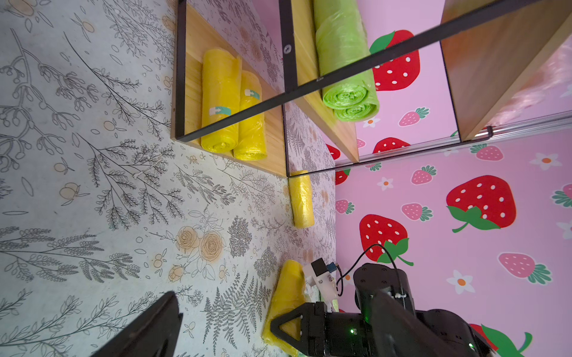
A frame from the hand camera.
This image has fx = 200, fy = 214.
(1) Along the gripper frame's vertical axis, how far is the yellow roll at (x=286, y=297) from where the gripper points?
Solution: Down: 0.251 m.
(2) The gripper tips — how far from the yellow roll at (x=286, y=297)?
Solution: 0.308 m.
